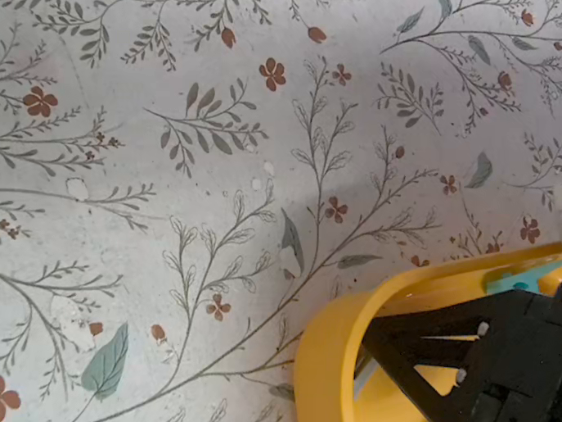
Depth of pixel 121,217 from the viewer? (Unit: cm) Just the number. Answer: 25.9
How far do you reckon pixel 182,331 is from pixel 194,246? (Unit: cm) Just the number. Answer: 4.0
What's the camera depth reading for pixel 194,246? (Unit: cm) Just the number. Answer: 27.4
In this picture, how far from the camera is pixel 109,103? (Unit: cm) Just the number. Answer: 26.3
Tell me how far it is between pixel 155,303 and pixel 402,171. (Unit: cm) Just the number. Answer: 16.4
Depth to pixel 182,331, please. (Unit: cm) Just the number. Answer: 26.6
